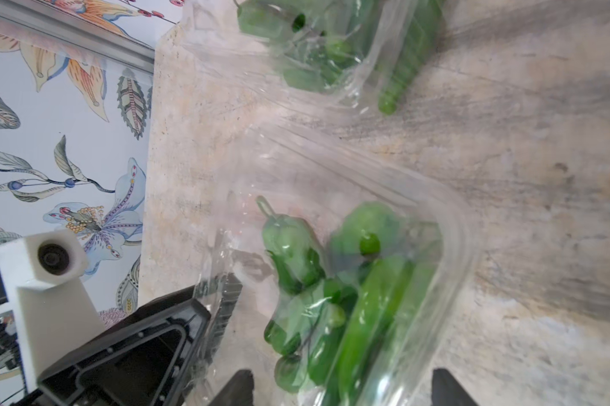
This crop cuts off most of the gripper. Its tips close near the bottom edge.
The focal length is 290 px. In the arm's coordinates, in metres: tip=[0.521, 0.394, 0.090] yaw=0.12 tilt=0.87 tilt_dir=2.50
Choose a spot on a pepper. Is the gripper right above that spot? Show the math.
Pepper: pixel (417, 45)
Going straight down, the gripper lands at: (431, 344)
Offset right in the image ~ 0.006 m, after correcting for the viewing angle (in raw pixels, the point is left of the landing spot)
Offset up in the image ~ 0.138 m
Image right, in the arm's axes = (cos(yaw), sin(yaw)) = (cos(0.12), sin(0.12)) = (0.993, 0.120)
Image up, in the arm's axes = (-sin(yaw), cos(yaw)) = (-0.120, 0.993)
Move = offset right * image right + offset up * image up = 0.006 * (0.993, 0.120) + 0.138 * (-0.120, 0.993) = (-0.011, 0.138) m
Target = tip + move = (0.521, 0.394) + (-0.011, 0.138) = (0.510, 0.532) m
Length of the move = sqrt((-0.011)**2 + 0.138**2) = 0.138 m
Lined up (within 0.02 m)? 0.138 >= 0.02, so no
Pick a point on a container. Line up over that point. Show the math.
Container: pixel (315, 43)
Going straight down, the gripper lands at: (431, 344)
Offset right in the image ~ -0.021 m
Offset up in the image ~ 0.127 m
Image right, in the arm's axes = (cos(yaw), sin(yaw)) = (cos(0.12), sin(0.12)) = (0.993, 0.120)
Image up, in the arm's axes = (-sin(yaw), cos(yaw)) = (-0.120, 0.993)
Move = offset right * image right + offset up * image up = -0.021 * (0.993, 0.120) + 0.127 * (-0.120, 0.993) = (-0.036, 0.124) m
Target = tip + move = (0.521, 0.394) + (-0.036, 0.124) = (0.485, 0.518) m
Length of the move = sqrt((-0.036)**2 + 0.124**2) = 0.129 m
Lined up already (within 0.02 m)? 0.129 >= 0.02, so no
